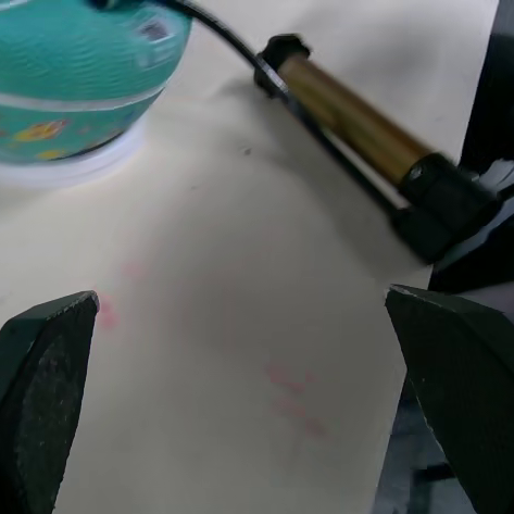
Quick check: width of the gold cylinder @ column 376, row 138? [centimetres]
2.5 cm
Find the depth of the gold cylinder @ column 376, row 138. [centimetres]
23.4 cm
